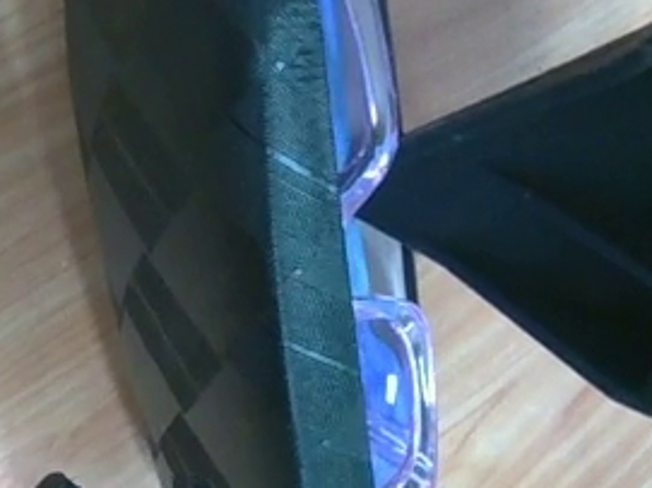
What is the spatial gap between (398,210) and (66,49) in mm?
77

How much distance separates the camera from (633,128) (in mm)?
191

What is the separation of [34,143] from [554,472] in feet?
0.69

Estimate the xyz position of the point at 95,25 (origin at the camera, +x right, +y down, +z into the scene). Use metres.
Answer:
(-0.038, -0.036, 0.172)

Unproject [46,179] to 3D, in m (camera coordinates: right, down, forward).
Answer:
(-0.054, -0.013, 0.198)

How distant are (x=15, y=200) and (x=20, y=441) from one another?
0.05 meters

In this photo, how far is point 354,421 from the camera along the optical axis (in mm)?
146

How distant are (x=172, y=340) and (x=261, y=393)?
0.098 ft

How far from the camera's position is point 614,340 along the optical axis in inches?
8.00

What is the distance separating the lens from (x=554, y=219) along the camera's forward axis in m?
0.20

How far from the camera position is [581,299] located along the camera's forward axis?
20.8 centimetres

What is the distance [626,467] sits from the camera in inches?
14.28

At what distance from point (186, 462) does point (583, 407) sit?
18.8 centimetres

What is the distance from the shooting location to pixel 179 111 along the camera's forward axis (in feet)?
0.49

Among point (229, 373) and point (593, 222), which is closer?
point (229, 373)

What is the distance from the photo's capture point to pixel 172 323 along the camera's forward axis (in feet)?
0.55

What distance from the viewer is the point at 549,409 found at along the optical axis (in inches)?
12.81

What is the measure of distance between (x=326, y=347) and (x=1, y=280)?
84 millimetres

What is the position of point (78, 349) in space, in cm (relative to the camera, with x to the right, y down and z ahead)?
(-5.2, 2.2, 21.2)
